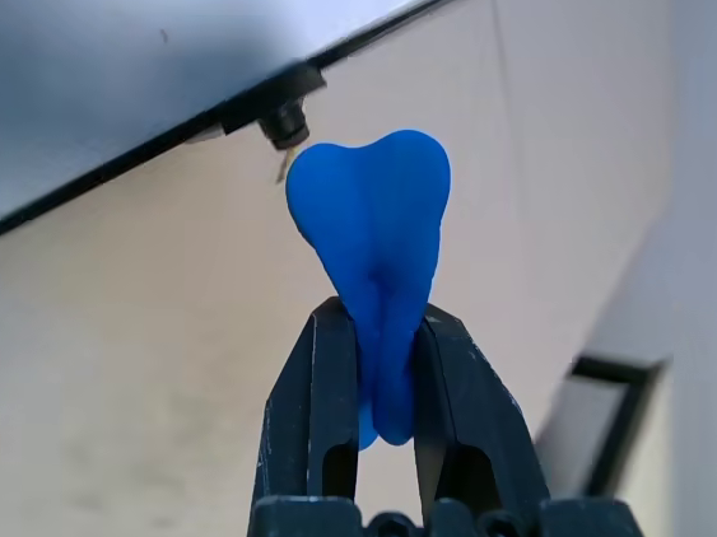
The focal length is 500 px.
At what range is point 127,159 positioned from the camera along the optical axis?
0.507 feet

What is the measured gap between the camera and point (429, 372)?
0.311 ft

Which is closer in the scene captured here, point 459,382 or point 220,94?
point 459,382

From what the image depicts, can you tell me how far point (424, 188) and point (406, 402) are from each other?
46 millimetres

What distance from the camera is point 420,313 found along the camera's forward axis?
105 mm

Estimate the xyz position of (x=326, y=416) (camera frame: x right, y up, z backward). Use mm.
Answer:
(-5, -24, -79)

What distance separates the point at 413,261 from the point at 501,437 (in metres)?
0.04

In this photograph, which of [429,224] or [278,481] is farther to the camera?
[429,224]

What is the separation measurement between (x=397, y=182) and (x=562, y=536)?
68mm

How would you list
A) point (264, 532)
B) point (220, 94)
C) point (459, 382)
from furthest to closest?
point (220, 94)
point (459, 382)
point (264, 532)

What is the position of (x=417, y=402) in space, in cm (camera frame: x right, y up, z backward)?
(1.2, -2.8, -10.5)

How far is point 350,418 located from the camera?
8.0 centimetres

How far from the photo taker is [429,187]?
0.335 feet

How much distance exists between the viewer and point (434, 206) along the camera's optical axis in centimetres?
10.3

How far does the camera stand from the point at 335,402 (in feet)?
0.27

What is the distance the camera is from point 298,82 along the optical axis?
0.500 feet

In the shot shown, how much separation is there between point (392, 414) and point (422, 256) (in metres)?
0.04

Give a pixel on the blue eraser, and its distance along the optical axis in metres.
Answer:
(373,230), 0.105 metres
